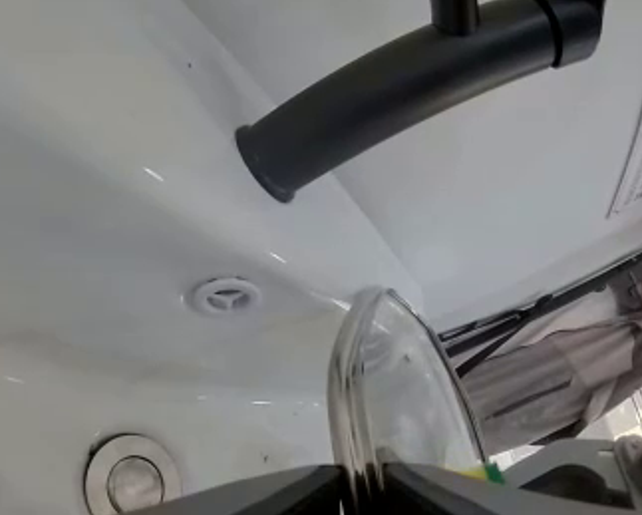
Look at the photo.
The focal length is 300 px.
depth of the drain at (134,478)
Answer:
0.123m
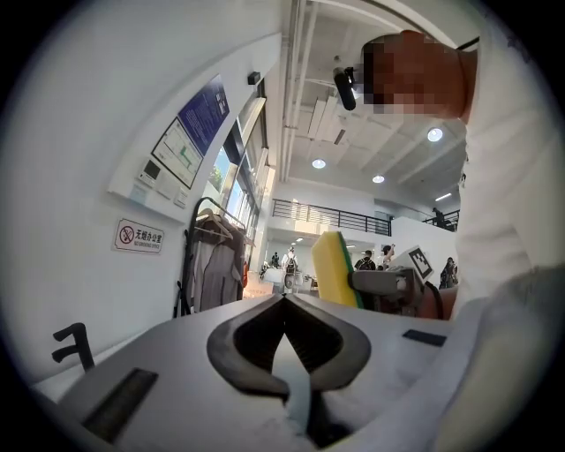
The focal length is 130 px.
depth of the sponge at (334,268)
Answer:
0.179m
